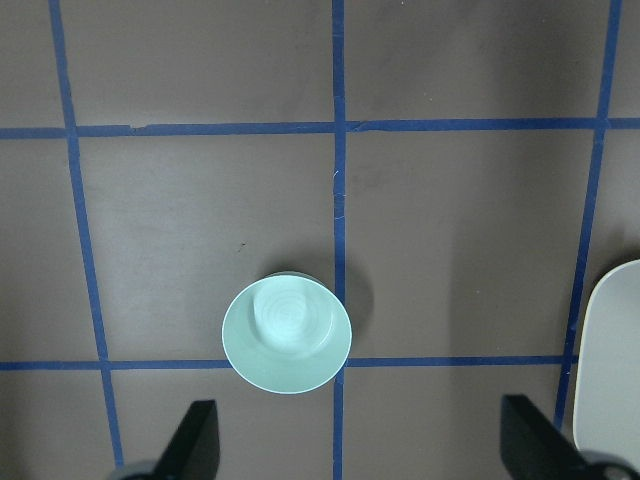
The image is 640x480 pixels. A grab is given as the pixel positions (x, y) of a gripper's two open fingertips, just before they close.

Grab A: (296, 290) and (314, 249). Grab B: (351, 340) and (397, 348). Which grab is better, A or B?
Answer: A

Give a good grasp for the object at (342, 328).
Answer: [[275, 395], [282, 342]]

